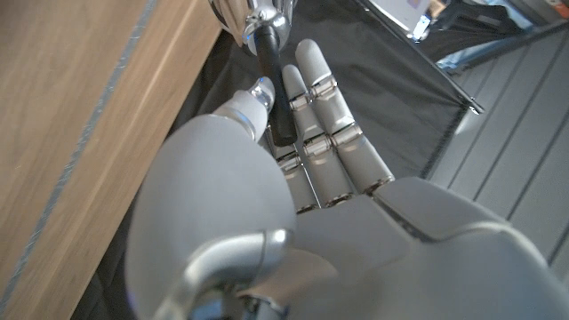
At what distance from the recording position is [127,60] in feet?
1.207

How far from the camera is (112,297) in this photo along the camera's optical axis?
2.168 ft

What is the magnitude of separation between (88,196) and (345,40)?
78.3 cm

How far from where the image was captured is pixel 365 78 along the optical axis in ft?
2.034

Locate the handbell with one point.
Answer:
(264, 36)

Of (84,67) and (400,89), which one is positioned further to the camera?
(400,89)

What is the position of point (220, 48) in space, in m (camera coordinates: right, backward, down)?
(-0.186, -0.619, -0.336)

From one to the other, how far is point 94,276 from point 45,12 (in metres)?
0.733

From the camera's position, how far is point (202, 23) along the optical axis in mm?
513

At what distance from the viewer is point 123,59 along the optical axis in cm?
35.8

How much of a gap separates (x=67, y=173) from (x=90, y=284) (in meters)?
0.501

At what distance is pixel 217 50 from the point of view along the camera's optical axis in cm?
62.1

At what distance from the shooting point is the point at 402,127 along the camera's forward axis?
0.615m

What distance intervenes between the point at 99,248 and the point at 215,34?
69.8 cm

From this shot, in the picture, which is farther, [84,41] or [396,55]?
[396,55]

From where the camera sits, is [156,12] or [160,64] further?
[160,64]

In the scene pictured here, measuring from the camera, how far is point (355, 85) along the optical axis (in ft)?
2.042

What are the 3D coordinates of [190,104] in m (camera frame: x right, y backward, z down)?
(-0.287, -0.635, -0.179)
